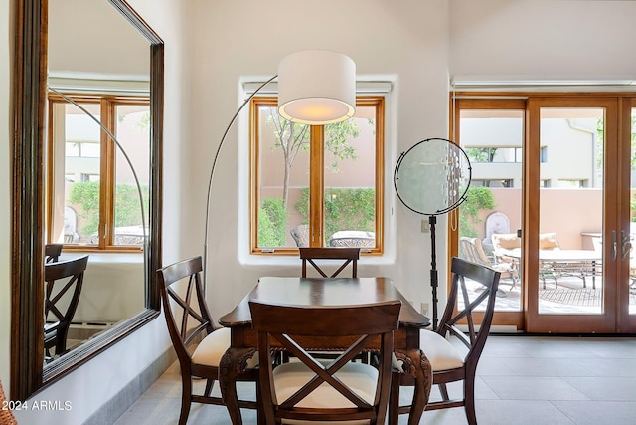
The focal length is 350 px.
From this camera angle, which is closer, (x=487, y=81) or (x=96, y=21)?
(x=96, y=21)

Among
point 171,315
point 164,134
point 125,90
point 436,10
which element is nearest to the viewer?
point 171,315

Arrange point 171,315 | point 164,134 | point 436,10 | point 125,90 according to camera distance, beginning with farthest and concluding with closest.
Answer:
point 436,10
point 164,134
point 125,90
point 171,315

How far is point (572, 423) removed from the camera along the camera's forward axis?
201cm

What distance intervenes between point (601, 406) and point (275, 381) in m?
2.13

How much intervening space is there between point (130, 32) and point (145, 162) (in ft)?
2.67

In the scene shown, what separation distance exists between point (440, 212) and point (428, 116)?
88 centimetres

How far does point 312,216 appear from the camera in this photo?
341 centimetres

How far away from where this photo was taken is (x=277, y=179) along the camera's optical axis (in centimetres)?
345

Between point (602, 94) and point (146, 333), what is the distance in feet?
14.8

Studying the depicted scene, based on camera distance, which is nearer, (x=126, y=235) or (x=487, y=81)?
(x=126, y=235)

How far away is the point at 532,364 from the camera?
2.78 m

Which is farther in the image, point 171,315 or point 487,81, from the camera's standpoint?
point 487,81

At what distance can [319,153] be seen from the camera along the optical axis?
3.41 meters

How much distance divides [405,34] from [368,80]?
1.67 ft

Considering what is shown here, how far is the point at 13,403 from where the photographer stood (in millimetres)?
1339

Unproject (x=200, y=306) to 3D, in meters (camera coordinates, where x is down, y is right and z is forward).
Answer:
(0.60, -0.75, 2.23)

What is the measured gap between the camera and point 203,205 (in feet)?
10.3

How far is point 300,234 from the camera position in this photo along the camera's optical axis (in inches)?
134

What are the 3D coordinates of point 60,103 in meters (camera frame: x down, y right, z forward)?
(-0.50, -1.17, 1.59)

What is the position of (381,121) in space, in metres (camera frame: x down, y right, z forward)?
(-0.89, 0.62, 3.44)

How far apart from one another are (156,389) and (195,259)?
0.97m

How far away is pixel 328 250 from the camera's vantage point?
2.74 meters
